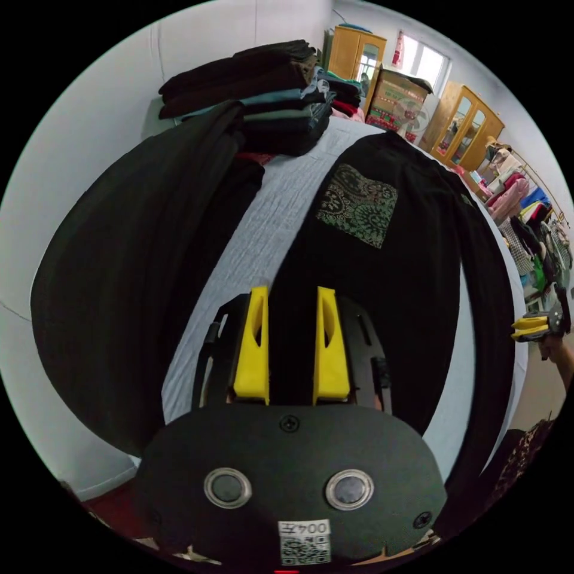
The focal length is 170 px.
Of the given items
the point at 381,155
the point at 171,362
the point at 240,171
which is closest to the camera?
the point at 171,362

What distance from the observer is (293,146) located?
0.28 metres

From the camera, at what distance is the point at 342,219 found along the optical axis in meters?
0.23

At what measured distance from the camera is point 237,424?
0.145 feet

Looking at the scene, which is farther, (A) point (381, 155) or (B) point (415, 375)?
(A) point (381, 155)

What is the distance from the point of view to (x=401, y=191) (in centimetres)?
26.8

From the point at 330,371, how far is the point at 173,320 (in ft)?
0.59

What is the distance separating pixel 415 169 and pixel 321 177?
0.33 m

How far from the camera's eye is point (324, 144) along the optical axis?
0.34 metres

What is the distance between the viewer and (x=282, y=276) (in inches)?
7.91

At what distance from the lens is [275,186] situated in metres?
0.26

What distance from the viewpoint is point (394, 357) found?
0.560ft

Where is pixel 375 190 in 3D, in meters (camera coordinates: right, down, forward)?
(0.163, -0.194, 0.261)

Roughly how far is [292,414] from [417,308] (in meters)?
0.22

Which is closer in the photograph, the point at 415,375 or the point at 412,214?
the point at 415,375

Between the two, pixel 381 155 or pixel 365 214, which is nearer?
pixel 365 214

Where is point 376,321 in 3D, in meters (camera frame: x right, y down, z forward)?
(0.104, 0.035, 0.184)

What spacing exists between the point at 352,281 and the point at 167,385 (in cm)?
25.7

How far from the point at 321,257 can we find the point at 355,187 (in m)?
0.17

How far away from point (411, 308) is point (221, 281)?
24.9 cm

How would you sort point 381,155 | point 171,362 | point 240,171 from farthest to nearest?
point 381,155
point 240,171
point 171,362

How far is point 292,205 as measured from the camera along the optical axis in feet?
0.80

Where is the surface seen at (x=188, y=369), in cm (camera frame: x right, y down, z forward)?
(-11.3, 8.6, 15.8)
